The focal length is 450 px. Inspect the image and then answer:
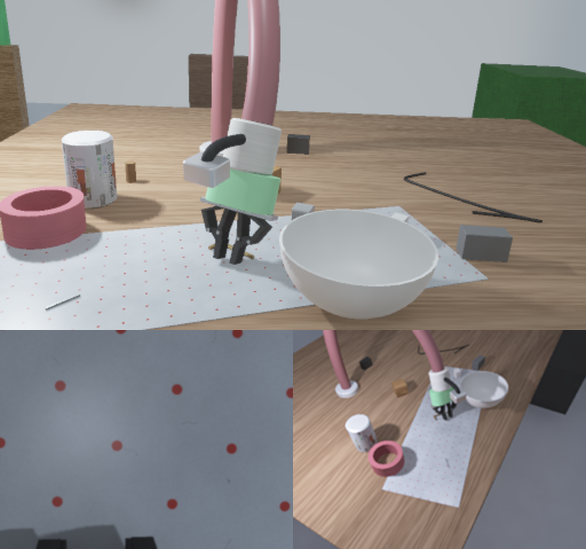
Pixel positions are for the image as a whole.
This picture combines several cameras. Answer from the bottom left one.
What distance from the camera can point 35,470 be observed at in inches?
5.09

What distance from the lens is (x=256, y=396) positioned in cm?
13.7

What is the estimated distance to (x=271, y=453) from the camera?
0.458 feet

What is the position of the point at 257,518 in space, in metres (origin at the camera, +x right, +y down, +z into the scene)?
(0.033, 0.024, 0.141)

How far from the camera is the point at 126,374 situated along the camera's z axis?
13.1 cm

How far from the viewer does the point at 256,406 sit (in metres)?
0.14

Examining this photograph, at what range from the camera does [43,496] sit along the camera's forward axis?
13.0cm

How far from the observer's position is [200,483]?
0.14 metres

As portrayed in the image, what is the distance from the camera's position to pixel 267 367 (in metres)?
0.14

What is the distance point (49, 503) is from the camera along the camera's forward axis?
0.430 feet
